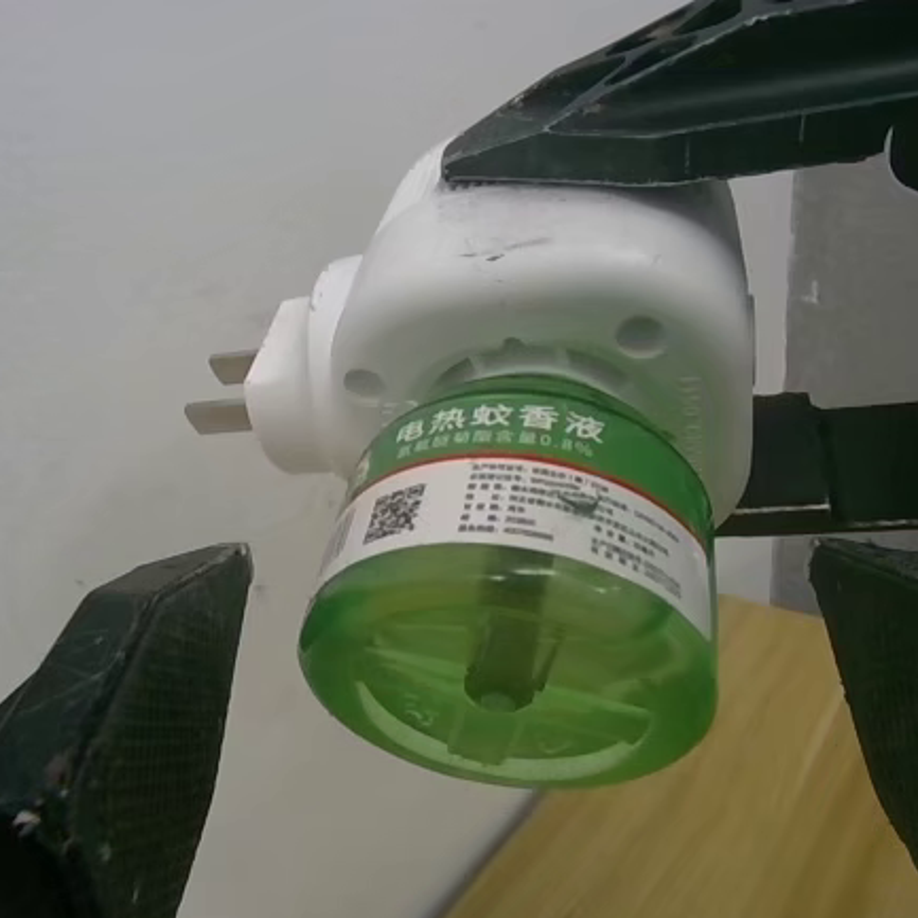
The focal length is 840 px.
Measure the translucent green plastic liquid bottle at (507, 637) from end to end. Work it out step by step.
Real span ≈ 4.7 cm
Endpoints: (507, 378), (507, 783)
Span in the image = 783 - 378 = 405 px
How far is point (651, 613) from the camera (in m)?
0.076
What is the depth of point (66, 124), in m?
0.227
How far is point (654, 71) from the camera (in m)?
0.089
